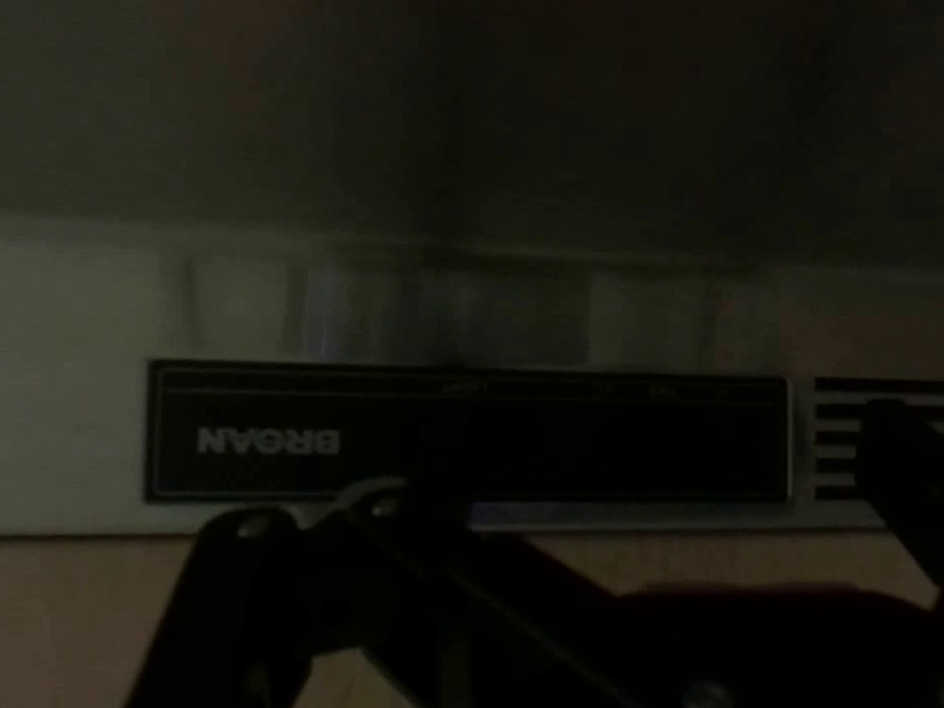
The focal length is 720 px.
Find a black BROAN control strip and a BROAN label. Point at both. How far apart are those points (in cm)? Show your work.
Black BROAN control strip: at (267, 431), depth ≈ 15.6 cm
BROAN label: at (219, 441), depth ≈ 15.5 cm
Gap across the image ≈ 1.0 cm
Depth gap = 15.6 − 15.5 = 0.1 cm
Distance = √(gap across the image² + depth gap²) = √(1.0² + 0.1²) = 1.0 cm
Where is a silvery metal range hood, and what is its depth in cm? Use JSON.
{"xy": [792, 190], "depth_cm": 14.9}
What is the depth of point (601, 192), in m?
0.148
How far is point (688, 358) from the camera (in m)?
0.171
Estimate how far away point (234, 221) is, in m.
0.151
